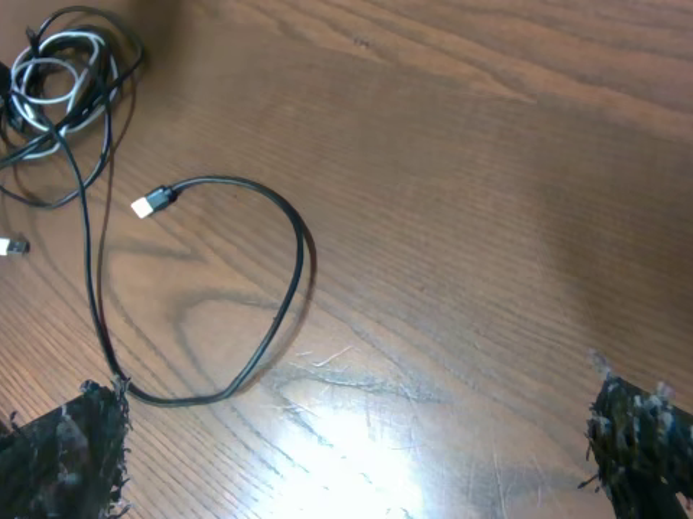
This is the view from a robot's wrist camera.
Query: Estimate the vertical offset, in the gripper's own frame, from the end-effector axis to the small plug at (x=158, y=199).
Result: 3.9 centimetres down.
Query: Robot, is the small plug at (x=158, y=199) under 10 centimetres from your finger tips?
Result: No.
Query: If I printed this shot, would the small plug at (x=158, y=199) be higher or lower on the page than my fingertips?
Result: Higher.
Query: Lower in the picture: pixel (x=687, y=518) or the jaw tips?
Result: Pixel (x=687, y=518).
